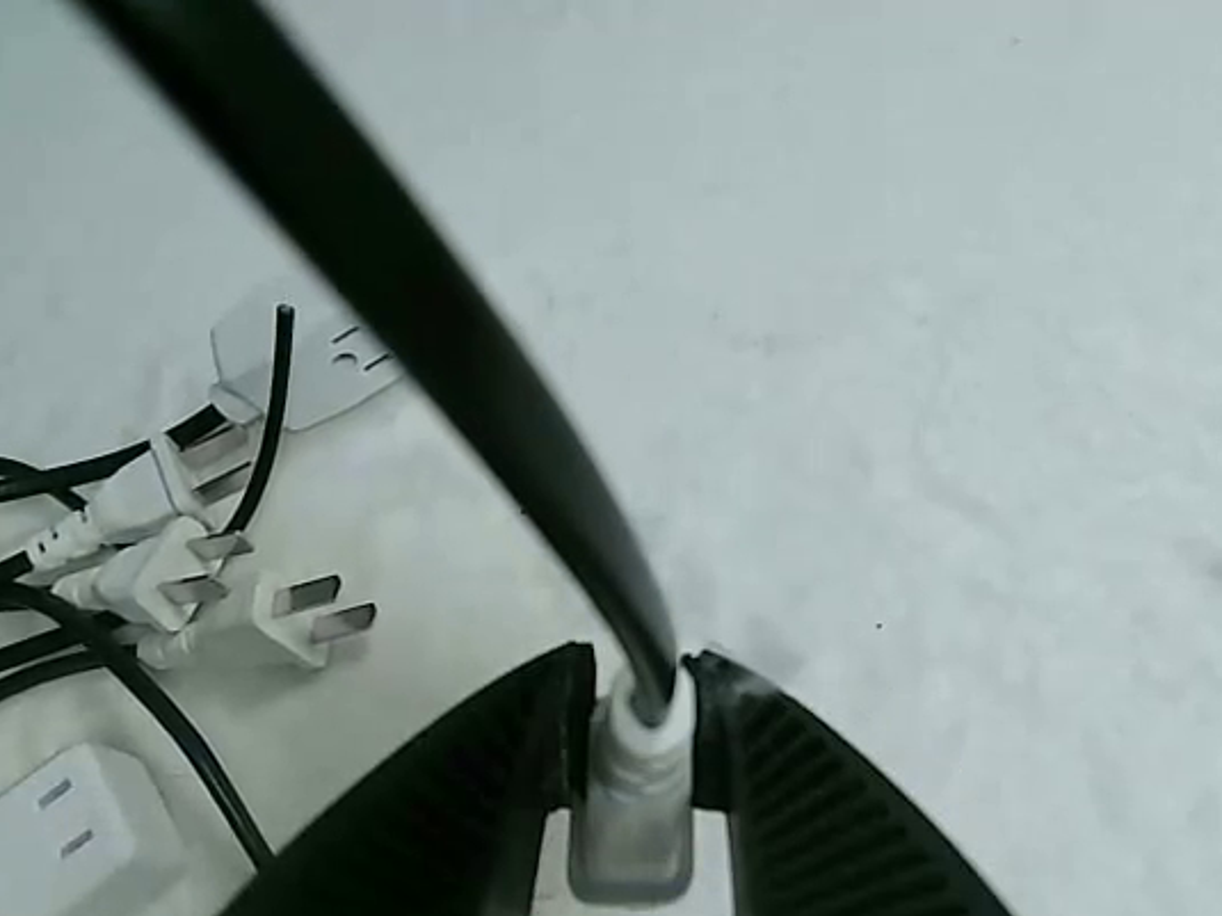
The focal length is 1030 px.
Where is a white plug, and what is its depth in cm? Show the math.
Location: (626, 800)
Edge pixels: (589, 784), (691, 786)
Size in pixels = sqrt((691 - 589)**2 + (786 - 784)**2) = 102 px
Actual size ~ 1.2 cm
Distance = focal length * actual size / size in pixels = 1030 * 1.2 / 102 = 12.1 cm
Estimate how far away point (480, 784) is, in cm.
10.8
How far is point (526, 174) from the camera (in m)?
0.274
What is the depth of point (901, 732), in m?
0.195
